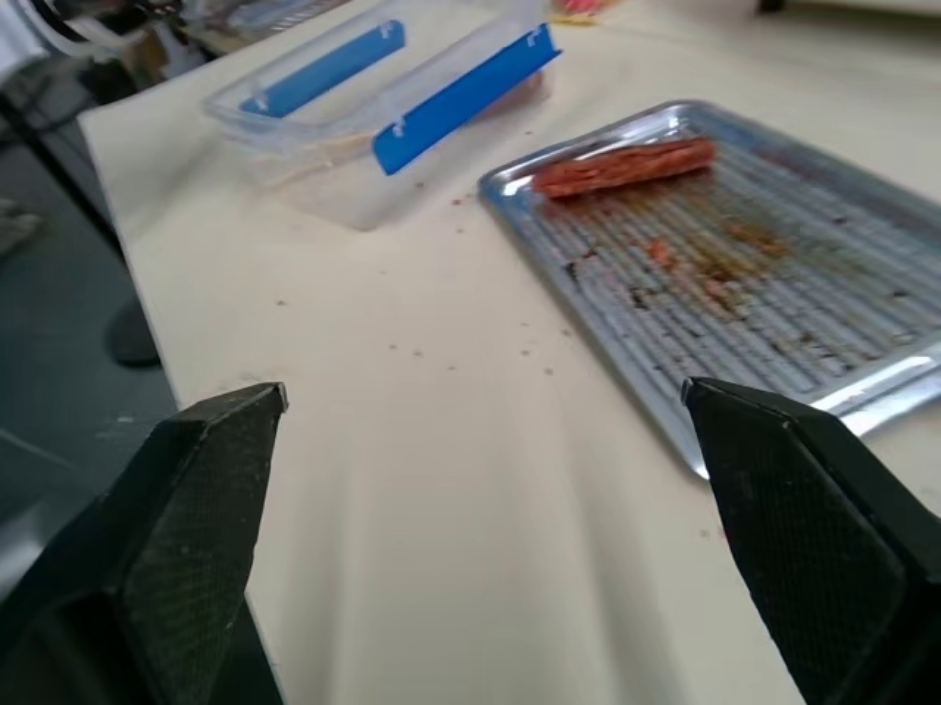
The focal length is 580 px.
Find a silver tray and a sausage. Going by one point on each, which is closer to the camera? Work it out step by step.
Silver tray: pixel (796, 285), depth ≈ 22.2 cm
Sausage: pixel (632, 165), depth ≈ 28.6 cm
Depths: 22.2 < 28.6
Closer: silver tray
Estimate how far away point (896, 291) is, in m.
0.207
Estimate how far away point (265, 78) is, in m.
0.380
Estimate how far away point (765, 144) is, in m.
0.292
